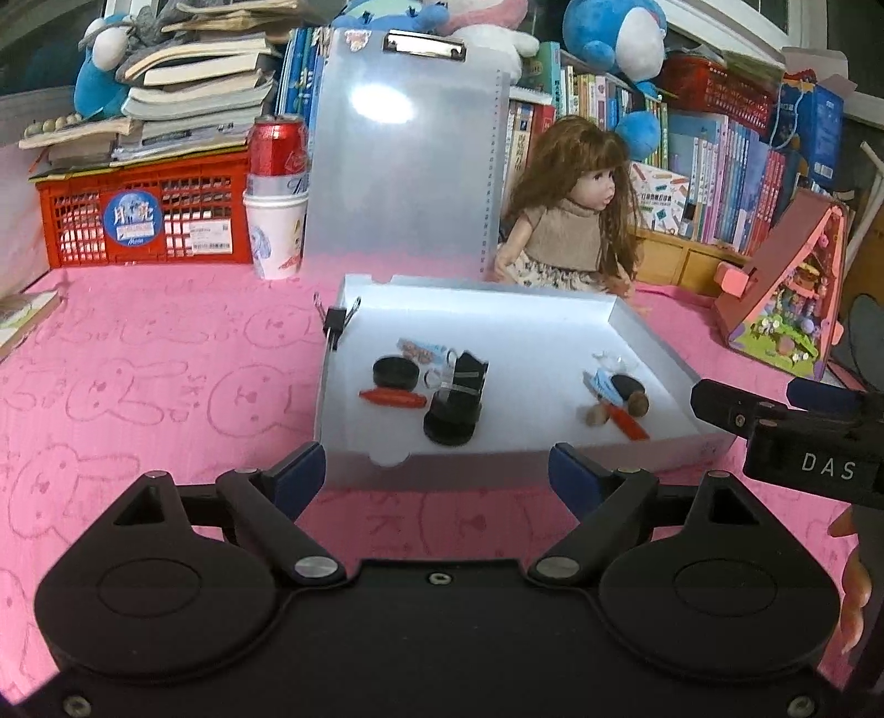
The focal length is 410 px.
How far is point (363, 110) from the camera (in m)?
0.407
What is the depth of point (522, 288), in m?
0.413
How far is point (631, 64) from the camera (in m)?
0.458
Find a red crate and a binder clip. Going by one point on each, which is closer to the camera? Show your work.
Red crate: pixel (198, 188), depth ≈ 41.0 cm
Binder clip: pixel (456, 407), depth ≈ 26.5 cm
Compare the depths: 26.5 < 41.0
Closer: binder clip
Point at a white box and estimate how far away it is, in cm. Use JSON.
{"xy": [538, 340], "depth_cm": 37.8}
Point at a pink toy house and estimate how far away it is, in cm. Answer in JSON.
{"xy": [774, 310], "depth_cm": 40.2}
